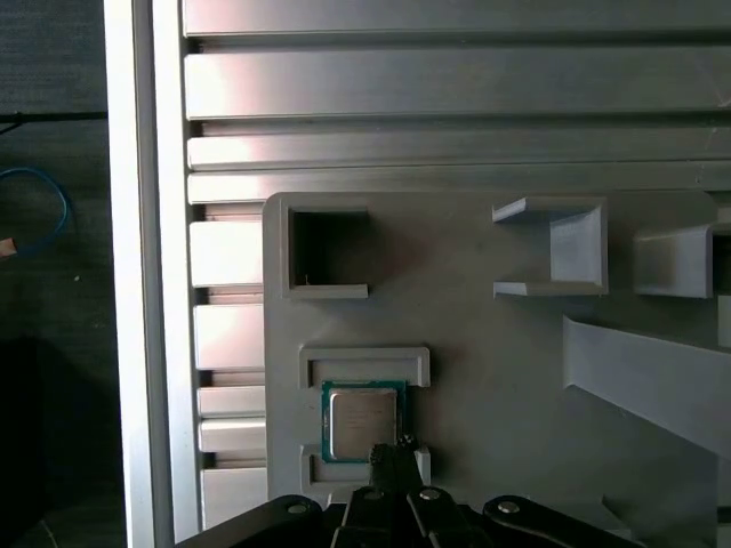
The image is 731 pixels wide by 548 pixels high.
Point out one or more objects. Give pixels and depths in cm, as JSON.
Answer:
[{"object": "desk", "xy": [457, 103], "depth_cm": 21.8}, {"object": "cpu", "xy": [363, 421], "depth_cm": 19.9}, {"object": "fixture tray", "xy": [503, 378], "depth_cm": 21.5}]

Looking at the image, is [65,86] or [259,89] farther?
[65,86]

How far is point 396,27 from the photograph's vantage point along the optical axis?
0.217 meters

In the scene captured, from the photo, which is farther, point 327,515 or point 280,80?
point 280,80

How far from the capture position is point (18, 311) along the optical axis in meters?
1.063

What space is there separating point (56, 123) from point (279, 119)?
3.711 ft

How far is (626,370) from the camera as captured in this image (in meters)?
0.170

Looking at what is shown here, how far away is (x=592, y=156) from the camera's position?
0.222 m

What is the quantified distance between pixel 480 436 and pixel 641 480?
0.083 meters

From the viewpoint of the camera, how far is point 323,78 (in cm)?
21.6

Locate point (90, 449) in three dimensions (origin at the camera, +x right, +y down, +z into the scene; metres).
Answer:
(-0.649, 0.402, 1.064)

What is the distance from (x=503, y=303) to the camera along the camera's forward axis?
21.4 centimetres

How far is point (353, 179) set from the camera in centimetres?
21.9

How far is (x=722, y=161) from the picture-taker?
0.223 meters

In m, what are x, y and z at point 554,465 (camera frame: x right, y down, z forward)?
(0.092, 0.089, 0.217)

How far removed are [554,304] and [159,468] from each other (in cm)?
20.8

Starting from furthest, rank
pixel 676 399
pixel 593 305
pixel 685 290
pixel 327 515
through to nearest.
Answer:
1. pixel 593 305
2. pixel 685 290
3. pixel 676 399
4. pixel 327 515

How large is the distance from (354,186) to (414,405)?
0.356ft
